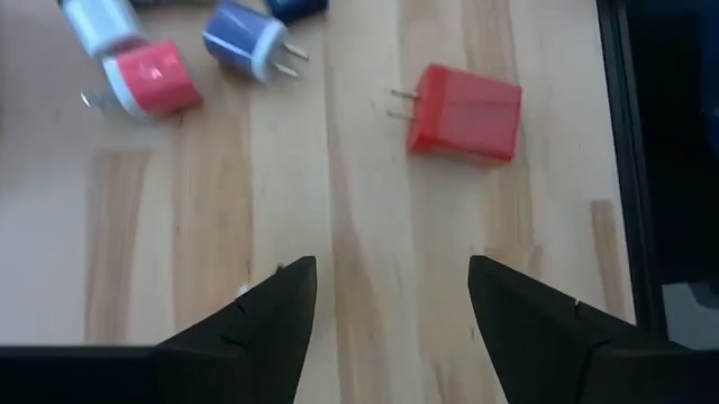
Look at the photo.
- If the arm is centered on the metal prong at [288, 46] and needs to be centered on the red plug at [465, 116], does it move right or left in the camera view?
[A] right
[B] left
- A
- To slide the red plug away from the metal prong, which way should I push it, left or right, from the camera's view?
[A] left
[B] right
- B
